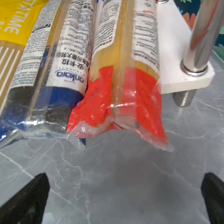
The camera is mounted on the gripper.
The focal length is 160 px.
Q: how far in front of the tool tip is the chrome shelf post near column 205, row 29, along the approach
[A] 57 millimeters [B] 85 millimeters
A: B
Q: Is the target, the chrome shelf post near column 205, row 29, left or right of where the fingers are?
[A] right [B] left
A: A
